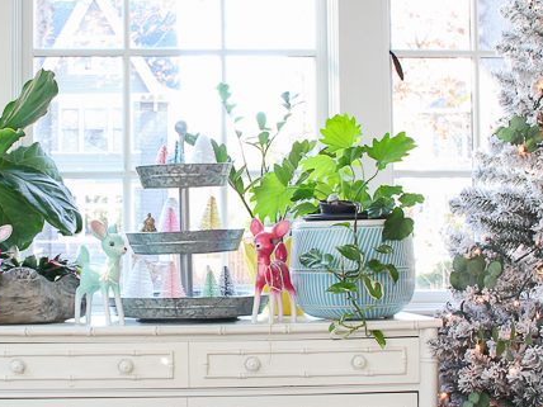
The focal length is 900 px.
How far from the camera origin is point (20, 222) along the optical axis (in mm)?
2203

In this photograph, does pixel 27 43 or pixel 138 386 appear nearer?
pixel 138 386

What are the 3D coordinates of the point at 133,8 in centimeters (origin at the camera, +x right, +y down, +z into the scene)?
(-43, -60, 277)

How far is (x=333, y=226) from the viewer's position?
90.2 inches

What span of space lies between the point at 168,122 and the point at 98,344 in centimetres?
89

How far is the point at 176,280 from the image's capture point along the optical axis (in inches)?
89.9

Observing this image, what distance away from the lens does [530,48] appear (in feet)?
7.86

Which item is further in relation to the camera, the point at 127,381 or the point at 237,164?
the point at 237,164

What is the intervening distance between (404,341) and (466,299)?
25 centimetres

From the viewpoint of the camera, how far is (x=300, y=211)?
2452mm

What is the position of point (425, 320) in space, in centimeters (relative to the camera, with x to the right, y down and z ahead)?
(37, 28, 223)

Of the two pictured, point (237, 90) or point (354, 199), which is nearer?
point (354, 199)

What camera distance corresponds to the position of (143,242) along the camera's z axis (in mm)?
2290

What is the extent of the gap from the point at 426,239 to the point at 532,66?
0.66 meters

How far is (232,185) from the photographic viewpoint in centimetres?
249

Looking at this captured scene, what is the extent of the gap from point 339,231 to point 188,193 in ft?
1.32

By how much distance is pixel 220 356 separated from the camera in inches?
84.7

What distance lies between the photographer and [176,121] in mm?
2748

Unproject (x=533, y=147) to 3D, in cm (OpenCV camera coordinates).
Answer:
(64, -14, 234)

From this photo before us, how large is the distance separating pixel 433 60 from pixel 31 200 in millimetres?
1361

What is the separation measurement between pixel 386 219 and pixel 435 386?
0.42 m
